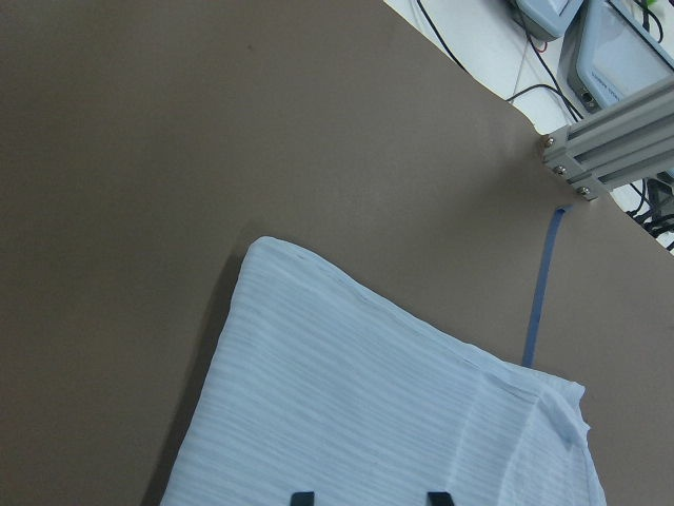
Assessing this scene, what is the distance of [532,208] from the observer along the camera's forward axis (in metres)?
0.407

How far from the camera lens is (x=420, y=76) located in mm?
378

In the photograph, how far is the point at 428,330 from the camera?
0.321 metres

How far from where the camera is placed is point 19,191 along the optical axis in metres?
0.224

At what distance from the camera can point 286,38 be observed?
1.058 feet

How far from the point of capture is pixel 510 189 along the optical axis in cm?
39.8

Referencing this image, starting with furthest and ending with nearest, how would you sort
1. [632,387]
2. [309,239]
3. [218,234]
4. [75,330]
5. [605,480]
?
1. [632,387]
2. [605,480]
3. [309,239]
4. [218,234]
5. [75,330]

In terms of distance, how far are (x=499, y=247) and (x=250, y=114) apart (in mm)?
210

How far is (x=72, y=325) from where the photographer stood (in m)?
0.222

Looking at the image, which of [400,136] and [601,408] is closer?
[400,136]

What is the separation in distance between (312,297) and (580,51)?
60.1 cm

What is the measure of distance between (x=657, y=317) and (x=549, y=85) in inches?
13.61

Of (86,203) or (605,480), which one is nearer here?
(86,203)

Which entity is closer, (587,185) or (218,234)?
(218,234)

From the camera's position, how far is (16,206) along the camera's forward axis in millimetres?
222

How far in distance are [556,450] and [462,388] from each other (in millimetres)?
97

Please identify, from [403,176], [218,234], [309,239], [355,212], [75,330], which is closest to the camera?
[75,330]

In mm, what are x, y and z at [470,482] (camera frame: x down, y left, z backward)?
(142, -83, -307)

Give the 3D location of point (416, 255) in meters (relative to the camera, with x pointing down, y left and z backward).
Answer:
(0.000, -0.054, -0.333)

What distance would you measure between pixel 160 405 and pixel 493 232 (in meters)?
0.264

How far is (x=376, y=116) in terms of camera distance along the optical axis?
34.5 cm

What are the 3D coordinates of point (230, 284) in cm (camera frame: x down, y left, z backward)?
(1.5, 5.8, -26.4)
